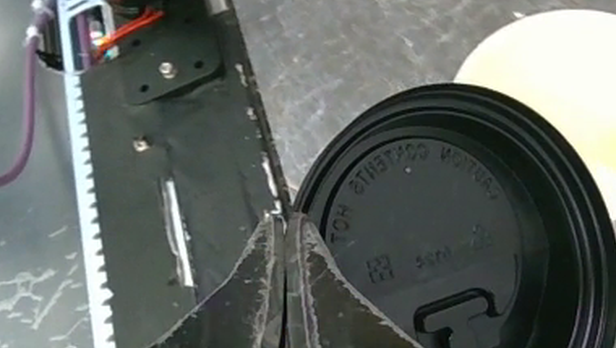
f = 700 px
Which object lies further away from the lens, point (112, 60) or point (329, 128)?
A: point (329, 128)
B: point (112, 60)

B

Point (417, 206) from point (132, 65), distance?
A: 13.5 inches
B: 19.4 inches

A

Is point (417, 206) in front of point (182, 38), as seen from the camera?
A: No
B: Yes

B

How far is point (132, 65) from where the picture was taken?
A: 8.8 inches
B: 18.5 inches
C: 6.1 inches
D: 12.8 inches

B

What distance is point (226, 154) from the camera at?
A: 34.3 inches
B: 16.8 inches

B

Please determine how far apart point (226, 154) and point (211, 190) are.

0.9 inches

